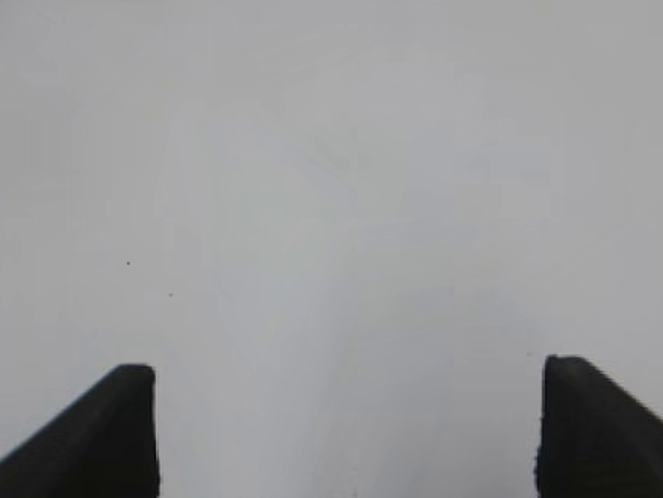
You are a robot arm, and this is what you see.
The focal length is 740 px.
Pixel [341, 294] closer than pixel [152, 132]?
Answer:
Yes.
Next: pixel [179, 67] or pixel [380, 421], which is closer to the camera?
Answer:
Pixel [380, 421].
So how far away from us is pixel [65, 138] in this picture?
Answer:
46.7 cm.
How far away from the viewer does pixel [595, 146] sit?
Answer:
46.5 cm.
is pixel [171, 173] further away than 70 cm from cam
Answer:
No.
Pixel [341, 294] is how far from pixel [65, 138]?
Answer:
20.4 cm.
